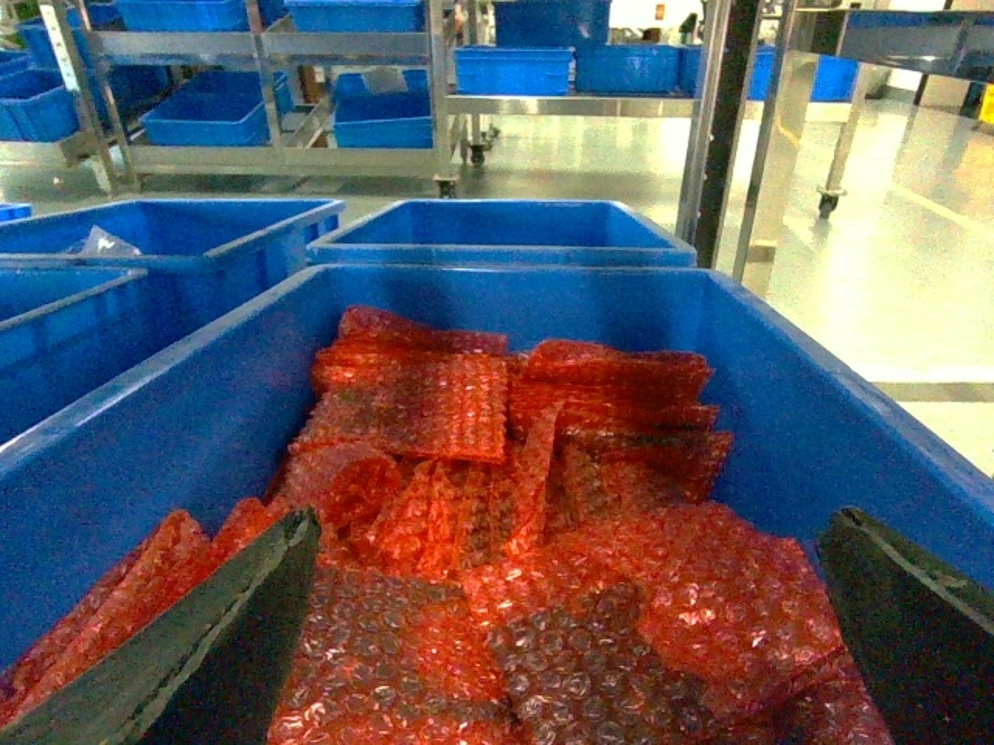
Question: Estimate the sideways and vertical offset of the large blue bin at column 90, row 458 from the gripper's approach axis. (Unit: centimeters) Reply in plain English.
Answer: Go 17.8 cm left and 7.9 cm down.

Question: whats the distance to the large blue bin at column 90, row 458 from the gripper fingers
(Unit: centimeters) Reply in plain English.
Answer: About 23.0 cm straight-line.

